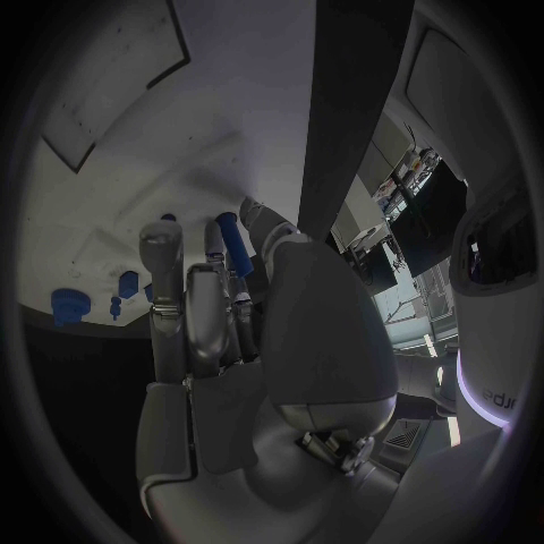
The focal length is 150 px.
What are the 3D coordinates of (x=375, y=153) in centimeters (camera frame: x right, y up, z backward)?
(64.1, 56.4, -66.9)

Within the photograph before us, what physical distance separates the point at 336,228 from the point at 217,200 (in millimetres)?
1397

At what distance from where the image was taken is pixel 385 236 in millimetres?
1911

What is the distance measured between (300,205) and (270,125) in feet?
0.340

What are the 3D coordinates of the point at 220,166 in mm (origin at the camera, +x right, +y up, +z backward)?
(-32, 57, -91)

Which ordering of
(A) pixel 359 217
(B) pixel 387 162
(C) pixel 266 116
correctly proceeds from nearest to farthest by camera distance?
1. (C) pixel 266 116
2. (B) pixel 387 162
3. (A) pixel 359 217

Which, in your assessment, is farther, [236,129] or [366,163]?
[366,163]

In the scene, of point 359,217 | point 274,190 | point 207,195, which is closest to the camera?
point 207,195

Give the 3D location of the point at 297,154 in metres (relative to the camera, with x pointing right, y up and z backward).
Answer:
(0.025, 0.079, -0.112)

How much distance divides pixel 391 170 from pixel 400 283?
84.03 inches

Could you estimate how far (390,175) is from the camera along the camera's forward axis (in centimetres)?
68.6

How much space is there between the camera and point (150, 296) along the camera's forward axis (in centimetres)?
15.3

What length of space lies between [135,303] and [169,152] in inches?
8.38

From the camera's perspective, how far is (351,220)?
1.169 metres

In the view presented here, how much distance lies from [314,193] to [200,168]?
133 millimetres

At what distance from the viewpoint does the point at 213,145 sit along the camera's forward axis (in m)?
0.079

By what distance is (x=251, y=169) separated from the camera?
4.18 inches

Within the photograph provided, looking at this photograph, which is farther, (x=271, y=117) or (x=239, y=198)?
(x=239, y=198)

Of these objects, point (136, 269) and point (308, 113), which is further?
point (136, 269)

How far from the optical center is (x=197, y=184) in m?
0.092

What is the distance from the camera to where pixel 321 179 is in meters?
0.152

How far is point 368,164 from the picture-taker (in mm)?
734

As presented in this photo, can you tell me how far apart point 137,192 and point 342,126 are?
165 millimetres
